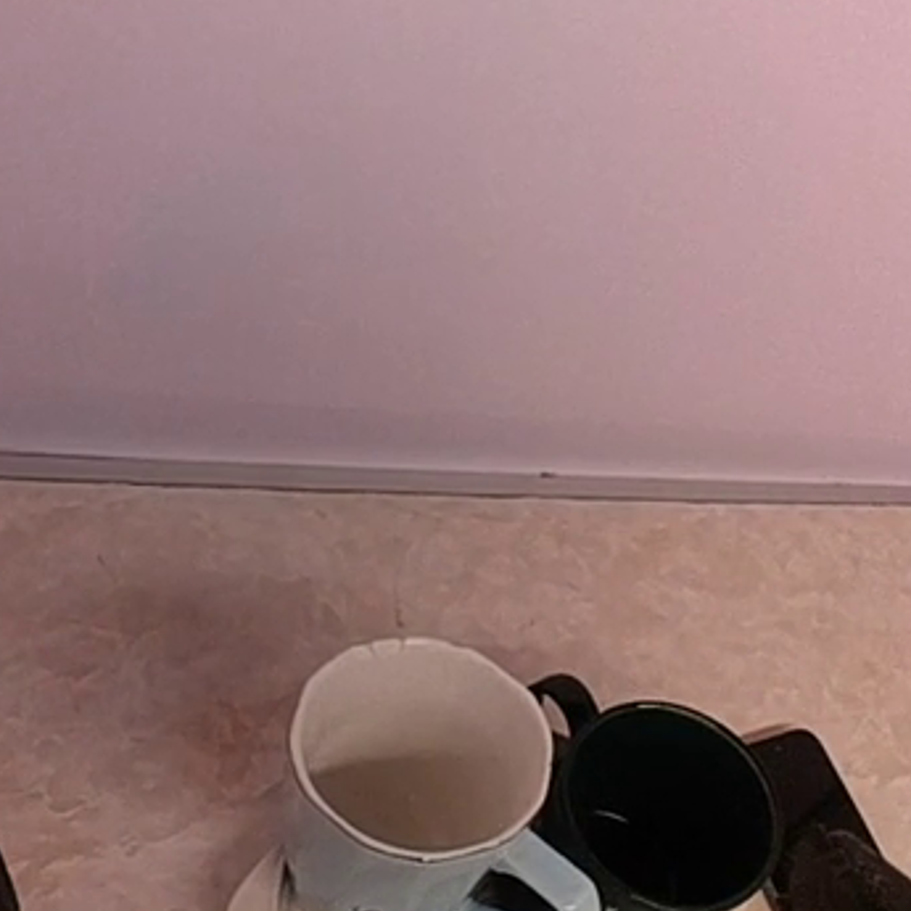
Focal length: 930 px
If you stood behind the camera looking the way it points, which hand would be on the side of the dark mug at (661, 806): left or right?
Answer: Right.
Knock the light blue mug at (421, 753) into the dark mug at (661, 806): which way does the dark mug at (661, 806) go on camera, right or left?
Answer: Right.
